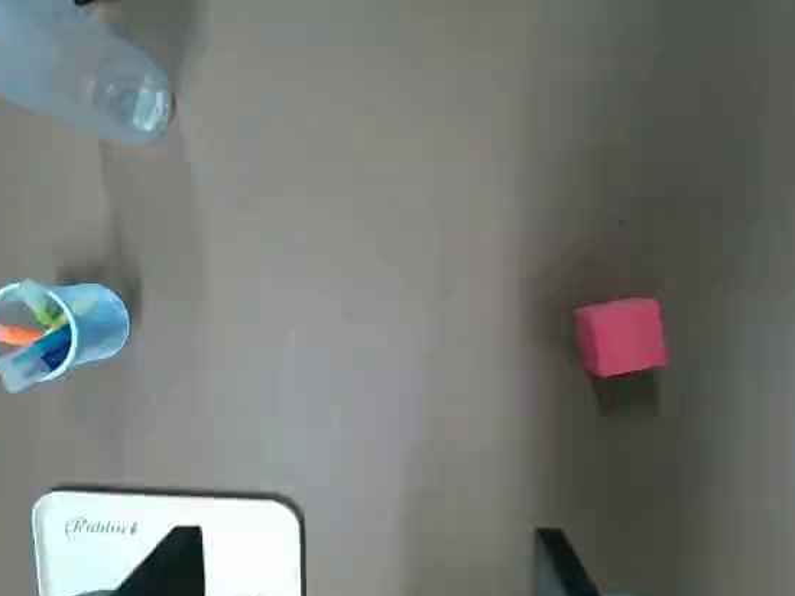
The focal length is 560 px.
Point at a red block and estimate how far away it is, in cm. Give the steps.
Position in the image: (622, 340)
Opposite edges: (578, 344), (662, 329)
Size in the image = sqrt((662 - 578)**2 + (344 - 329)**2) = 85 px
Physical size ~ 7.9 cm
Depth = focal length * physical size / size in the image = 560 * 7.9 / 85 = 52.0 cm
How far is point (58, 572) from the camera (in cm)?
64.3
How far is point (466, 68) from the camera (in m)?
0.544
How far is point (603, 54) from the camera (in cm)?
53.5
